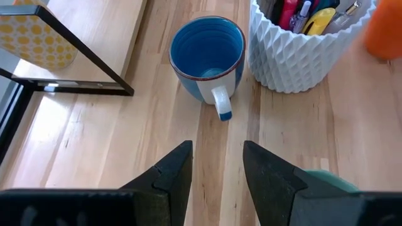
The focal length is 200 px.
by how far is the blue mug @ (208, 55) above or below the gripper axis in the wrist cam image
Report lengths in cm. 3.6 up
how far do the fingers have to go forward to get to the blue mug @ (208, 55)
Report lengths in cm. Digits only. 19.9
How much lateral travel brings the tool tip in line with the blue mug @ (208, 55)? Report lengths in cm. 0.2 to the left
